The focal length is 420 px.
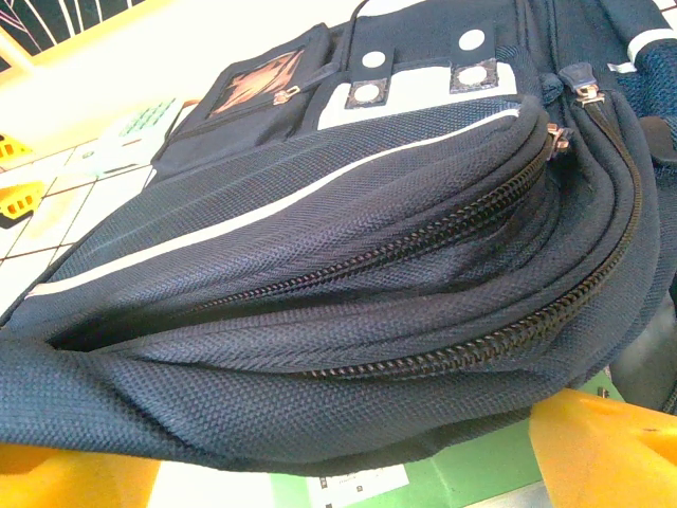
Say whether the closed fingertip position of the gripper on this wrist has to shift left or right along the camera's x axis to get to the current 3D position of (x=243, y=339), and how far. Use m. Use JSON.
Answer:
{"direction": "left", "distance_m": 0.019}

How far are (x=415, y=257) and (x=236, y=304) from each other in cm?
3.9

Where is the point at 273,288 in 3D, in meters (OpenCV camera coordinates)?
(-0.013, 0.006, 0.086)

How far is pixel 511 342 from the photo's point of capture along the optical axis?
0.07 meters

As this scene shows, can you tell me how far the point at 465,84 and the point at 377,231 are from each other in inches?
6.84

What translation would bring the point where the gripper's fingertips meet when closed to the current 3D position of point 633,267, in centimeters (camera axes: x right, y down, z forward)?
(6.8, -3.2, 0.5)

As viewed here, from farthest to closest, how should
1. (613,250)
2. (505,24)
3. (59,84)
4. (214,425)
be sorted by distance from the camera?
(59,84), (505,24), (613,250), (214,425)

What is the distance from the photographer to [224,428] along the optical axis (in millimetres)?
66

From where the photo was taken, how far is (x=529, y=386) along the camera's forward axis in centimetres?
8.0

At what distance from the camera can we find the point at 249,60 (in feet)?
1.18

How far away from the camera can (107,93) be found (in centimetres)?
56.5

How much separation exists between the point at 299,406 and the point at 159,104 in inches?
23.64

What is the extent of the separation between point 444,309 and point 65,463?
6.6cm

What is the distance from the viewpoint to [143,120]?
1.848 ft

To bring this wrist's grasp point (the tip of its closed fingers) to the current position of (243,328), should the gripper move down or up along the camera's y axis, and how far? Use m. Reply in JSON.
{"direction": "up", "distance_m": 0.022}

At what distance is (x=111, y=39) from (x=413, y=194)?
22.47 inches

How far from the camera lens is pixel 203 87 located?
0.54 metres

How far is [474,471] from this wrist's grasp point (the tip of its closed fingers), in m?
0.12

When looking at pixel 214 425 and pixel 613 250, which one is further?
pixel 613 250

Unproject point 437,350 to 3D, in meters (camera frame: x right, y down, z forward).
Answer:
(0.018, 0.016, 0.074)

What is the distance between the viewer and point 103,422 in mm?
63

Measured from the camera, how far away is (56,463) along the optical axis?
0.06 m

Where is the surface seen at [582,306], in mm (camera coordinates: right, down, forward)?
(49, 10, 83)

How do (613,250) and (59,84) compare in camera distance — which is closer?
(613,250)

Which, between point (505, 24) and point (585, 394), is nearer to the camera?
point (585, 394)

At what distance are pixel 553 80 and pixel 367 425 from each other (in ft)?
0.65

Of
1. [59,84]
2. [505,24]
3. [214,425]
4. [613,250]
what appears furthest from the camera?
[59,84]
